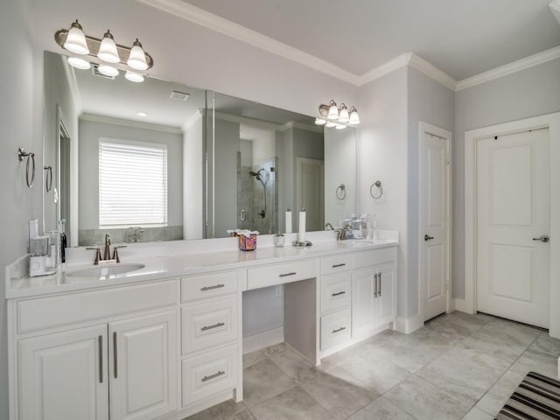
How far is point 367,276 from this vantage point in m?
2.47

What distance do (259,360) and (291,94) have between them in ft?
7.93

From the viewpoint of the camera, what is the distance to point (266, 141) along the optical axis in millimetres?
2451

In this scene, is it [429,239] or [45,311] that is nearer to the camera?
[45,311]

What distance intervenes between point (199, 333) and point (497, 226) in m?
3.33

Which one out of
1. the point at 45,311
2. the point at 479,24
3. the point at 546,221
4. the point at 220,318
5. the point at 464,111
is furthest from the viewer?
the point at 464,111

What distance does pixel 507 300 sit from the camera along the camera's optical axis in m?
2.97

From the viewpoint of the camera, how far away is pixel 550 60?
104 inches

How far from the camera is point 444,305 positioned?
3.15m

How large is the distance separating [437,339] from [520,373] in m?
0.62

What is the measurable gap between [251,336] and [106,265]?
1329 millimetres

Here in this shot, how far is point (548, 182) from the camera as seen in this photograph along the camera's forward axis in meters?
2.68

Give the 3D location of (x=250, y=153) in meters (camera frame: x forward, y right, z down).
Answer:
(2.36, -0.26, -0.50)

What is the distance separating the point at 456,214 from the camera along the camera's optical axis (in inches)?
130

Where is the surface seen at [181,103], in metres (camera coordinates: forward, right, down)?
(2.02, -0.74, -0.80)

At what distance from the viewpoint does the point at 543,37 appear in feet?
7.82

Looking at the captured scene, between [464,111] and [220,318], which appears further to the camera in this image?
[464,111]

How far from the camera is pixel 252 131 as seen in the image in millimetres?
2365

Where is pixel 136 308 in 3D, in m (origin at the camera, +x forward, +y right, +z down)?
(1.37, -0.73, 0.50)

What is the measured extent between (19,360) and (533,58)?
14.8 ft

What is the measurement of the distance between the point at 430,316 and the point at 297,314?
167 centimetres

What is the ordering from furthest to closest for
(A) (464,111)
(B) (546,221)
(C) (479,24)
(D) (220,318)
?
(A) (464,111), (B) (546,221), (C) (479,24), (D) (220,318)

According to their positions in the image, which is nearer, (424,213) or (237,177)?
(237,177)
